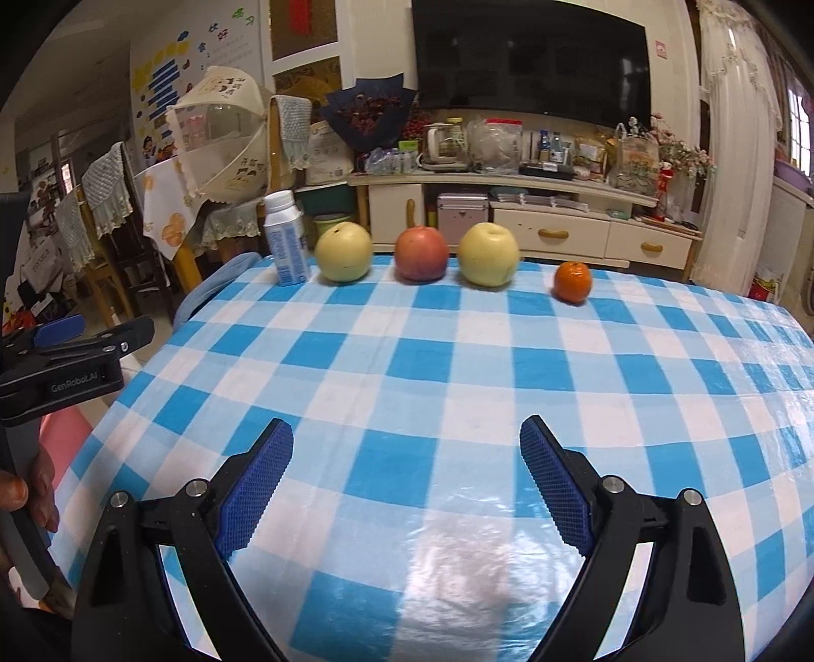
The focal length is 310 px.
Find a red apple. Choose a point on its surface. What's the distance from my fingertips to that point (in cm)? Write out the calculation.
Where the fingertips would meet: at (412, 423), depth ≈ 12.9 cm
Red apple: at (422, 251), depth ≈ 38.0 cm
Forward = object depth − fingertip depth = 38.0 − 12.9 = 25.1 cm
Right of the fingertips ≈ 1.5 cm
Down from the fingertips ≈ -14.2 cm
Total distance = √(forward² + right² + down²) = √(25.1² + 1.5² + (-14.2)²) = 28.9 cm
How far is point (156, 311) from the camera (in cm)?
138.7
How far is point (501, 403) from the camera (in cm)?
24.2
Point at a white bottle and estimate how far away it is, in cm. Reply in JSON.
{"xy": [284, 228], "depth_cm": 38.6}
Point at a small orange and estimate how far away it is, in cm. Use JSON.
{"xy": [572, 279], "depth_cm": 33.6}
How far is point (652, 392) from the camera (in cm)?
22.6
